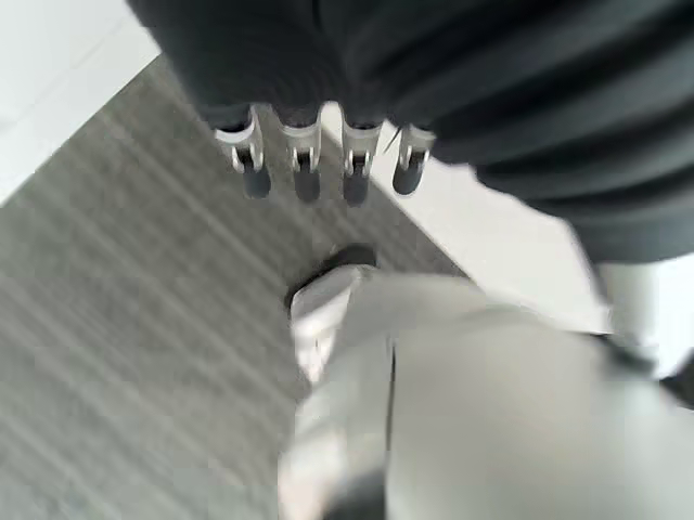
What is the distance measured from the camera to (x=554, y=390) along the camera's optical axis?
11.4 cm

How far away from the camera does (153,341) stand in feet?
1.922

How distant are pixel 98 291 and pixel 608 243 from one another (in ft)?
2.304

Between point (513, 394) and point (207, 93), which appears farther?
point (513, 394)

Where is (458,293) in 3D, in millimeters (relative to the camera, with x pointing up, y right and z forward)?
(-7, 55, 174)

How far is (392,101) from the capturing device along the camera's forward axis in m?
0.066

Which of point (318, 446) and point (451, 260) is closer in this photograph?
point (318, 446)

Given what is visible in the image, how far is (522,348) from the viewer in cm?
13.1

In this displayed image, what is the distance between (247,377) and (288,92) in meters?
0.592

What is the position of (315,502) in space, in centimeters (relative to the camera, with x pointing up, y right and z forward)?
(-8.1, -1.3, 12.3)

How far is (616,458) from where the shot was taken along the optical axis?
0.095 metres

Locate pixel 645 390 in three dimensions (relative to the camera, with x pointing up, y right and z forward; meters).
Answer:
(-0.038, 0.099, 0.113)

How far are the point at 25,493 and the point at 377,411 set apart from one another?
76.9 centimetres

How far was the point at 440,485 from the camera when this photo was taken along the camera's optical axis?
0.099 meters

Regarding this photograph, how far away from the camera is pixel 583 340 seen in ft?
0.431

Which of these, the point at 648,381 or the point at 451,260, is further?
the point at 451,260

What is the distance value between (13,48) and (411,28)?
612 millimetres

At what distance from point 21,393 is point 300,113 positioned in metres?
0.734

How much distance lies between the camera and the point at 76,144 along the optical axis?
0.573 metres

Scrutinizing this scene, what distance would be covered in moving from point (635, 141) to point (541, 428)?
0.285ft

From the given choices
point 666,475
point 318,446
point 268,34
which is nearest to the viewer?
point 268,34

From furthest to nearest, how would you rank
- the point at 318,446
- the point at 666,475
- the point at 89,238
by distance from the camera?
the point at 89,238, the point at 318,446, the point at 666,475

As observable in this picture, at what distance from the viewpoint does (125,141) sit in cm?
58.0
